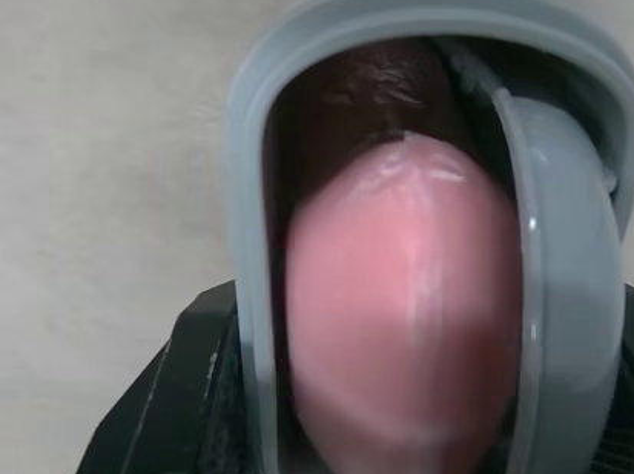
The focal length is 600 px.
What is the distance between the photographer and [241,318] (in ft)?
0.22

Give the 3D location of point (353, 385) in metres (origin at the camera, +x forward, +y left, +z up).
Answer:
(0.061, -0.004, -0.015)

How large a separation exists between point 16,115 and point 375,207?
10.6cm

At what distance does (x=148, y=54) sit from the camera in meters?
0.14

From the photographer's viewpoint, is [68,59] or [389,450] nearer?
[389,450]

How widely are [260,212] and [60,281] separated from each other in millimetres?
92

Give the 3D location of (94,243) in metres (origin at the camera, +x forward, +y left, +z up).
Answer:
(0.139, 0.050, -0.001)

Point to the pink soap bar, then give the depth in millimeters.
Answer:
(399, 301), 58 millimeters

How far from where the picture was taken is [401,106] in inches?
2.65

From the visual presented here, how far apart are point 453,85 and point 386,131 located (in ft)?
0.04

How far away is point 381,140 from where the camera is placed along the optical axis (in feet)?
0.21

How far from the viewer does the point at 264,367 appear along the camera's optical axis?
0.07 metres

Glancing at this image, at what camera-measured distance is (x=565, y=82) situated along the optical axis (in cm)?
6.5

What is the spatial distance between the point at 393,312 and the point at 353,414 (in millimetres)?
12

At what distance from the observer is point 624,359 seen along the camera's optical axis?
2.52 inches

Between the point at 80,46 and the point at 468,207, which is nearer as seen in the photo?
the point at 468,207

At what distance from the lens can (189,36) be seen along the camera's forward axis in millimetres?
134
